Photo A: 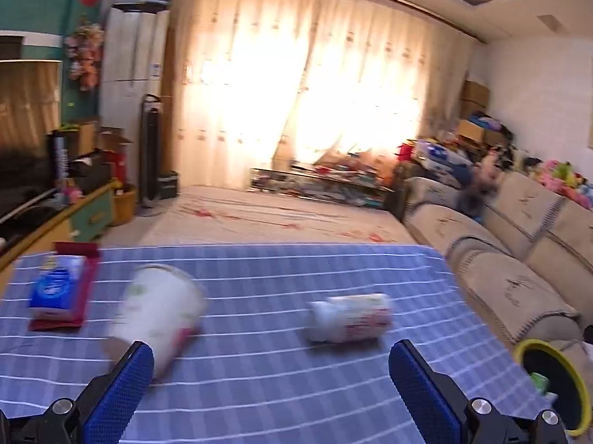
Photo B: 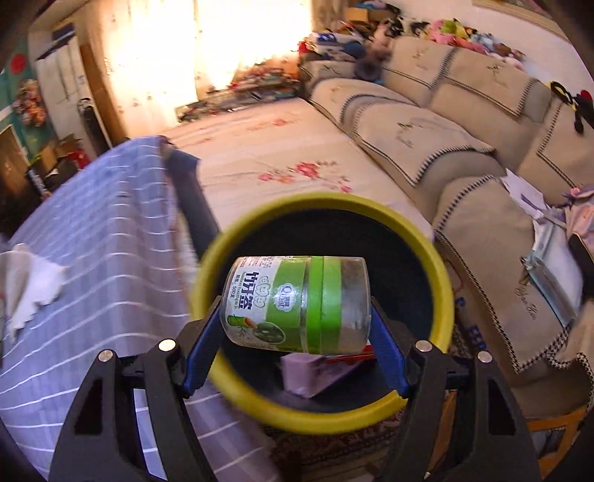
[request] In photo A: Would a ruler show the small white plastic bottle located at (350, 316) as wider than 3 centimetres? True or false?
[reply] True.
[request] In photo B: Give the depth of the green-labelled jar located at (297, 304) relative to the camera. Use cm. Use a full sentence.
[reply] Relative to the camera, the green-labelled jar located at (297, 304) sits at a depth of 10.2 centimetres.
